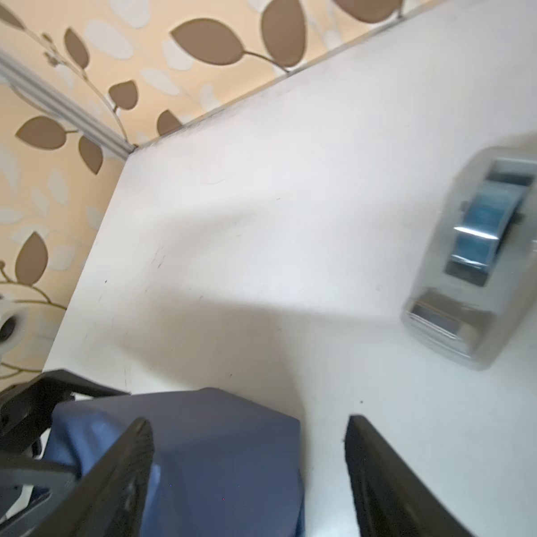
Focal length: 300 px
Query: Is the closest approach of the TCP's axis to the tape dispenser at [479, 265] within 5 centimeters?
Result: No
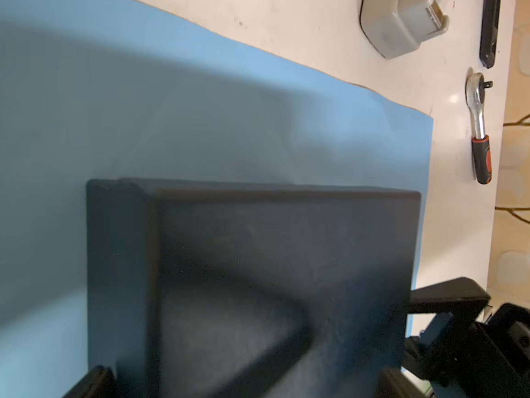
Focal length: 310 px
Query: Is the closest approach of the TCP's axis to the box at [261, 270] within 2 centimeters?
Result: No
